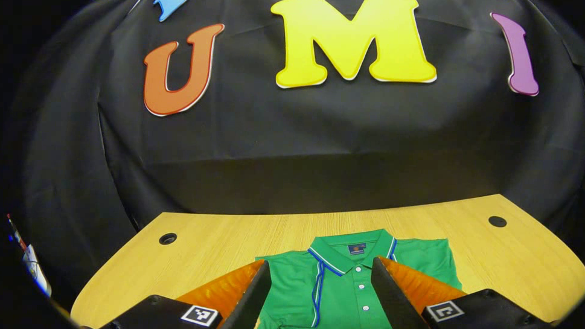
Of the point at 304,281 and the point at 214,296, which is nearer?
the point at 214,296

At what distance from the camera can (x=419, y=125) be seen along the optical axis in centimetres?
30.9

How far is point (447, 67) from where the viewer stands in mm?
253

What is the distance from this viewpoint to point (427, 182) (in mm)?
368

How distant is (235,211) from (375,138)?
0.384 meters

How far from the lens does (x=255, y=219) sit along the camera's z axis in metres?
0.456

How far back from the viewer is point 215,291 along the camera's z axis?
0.086 meters

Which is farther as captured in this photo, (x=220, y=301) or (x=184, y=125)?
(x=184, y=125)

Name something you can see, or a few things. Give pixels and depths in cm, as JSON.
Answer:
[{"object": "tabletop", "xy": [218, 244], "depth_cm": 36.3}]

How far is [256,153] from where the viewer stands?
1.283 ft

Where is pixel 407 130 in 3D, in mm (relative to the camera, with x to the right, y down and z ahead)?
(215, -80, 318)

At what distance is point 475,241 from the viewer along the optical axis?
221mm

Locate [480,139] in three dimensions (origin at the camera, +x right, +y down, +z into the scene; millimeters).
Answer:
(426, -87, 289)

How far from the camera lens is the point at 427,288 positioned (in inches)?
2.71

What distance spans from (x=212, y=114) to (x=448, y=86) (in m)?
0.498

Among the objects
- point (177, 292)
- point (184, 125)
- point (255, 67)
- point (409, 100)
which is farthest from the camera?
point (184, 125)

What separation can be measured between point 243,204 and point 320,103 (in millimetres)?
316

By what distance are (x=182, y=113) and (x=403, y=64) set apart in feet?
1.601
